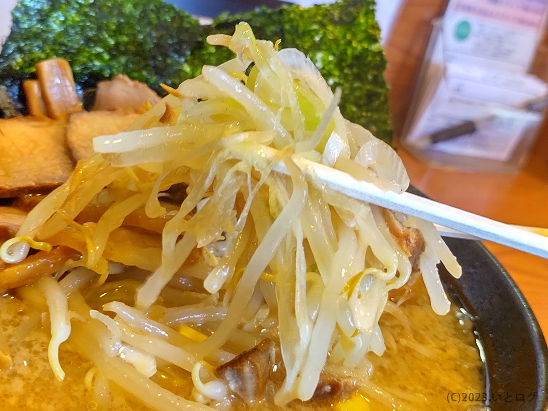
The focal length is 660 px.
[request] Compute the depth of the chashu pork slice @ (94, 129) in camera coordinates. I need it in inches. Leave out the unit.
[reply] 12.5
